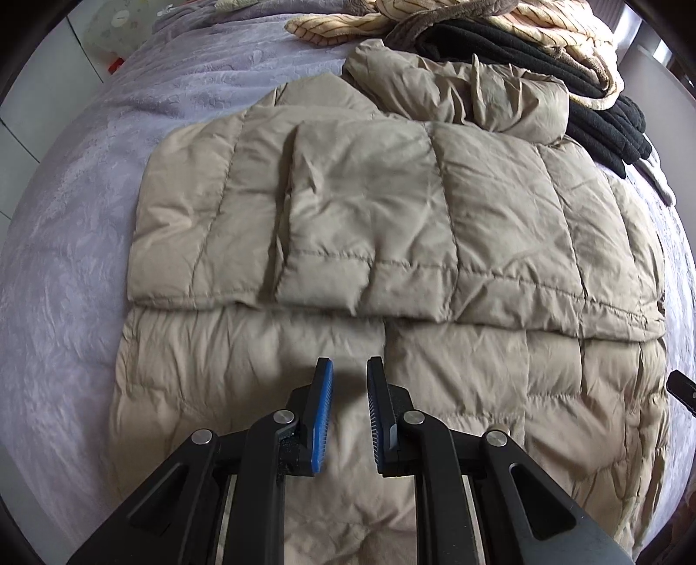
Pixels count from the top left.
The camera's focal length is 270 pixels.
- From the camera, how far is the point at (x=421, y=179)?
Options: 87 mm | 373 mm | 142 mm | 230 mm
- 142 mm
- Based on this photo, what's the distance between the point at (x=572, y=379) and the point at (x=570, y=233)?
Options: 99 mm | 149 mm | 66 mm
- 99 mm
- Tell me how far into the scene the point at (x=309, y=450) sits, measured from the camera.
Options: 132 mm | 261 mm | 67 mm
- 67 mm
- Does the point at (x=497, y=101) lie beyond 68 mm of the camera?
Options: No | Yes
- Yes
